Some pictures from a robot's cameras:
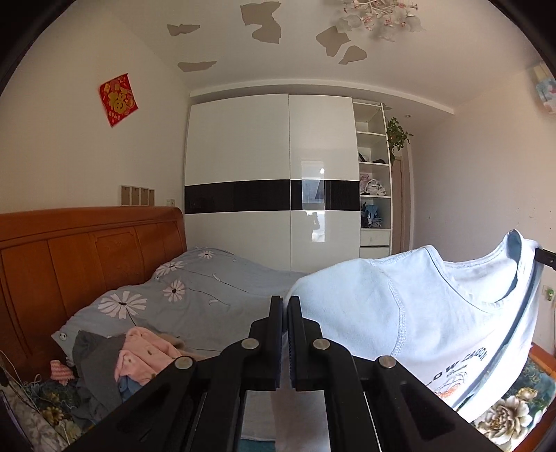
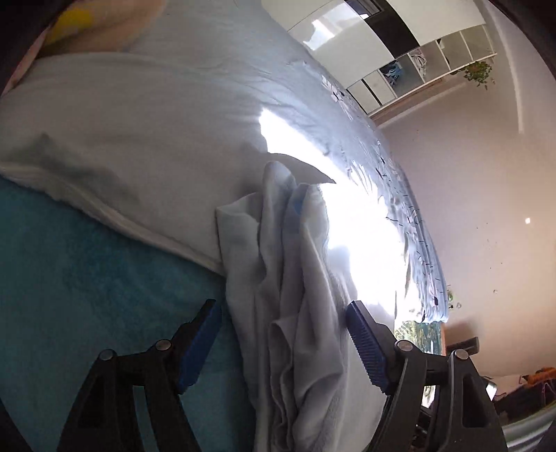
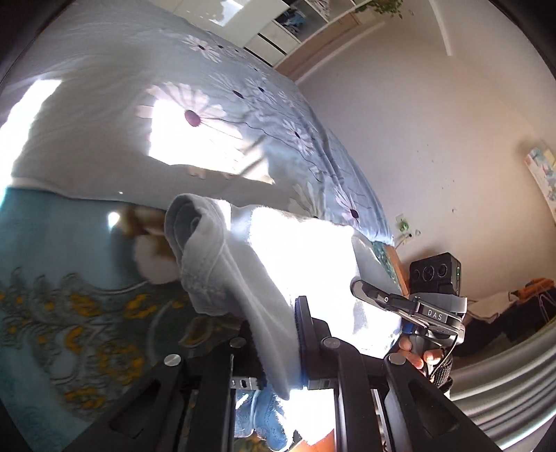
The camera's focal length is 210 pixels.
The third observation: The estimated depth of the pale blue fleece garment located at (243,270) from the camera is 12 cm.
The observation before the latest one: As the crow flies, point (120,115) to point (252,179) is 12 cm.
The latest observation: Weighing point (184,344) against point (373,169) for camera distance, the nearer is point (184,344).
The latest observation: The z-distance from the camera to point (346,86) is 210 cm.
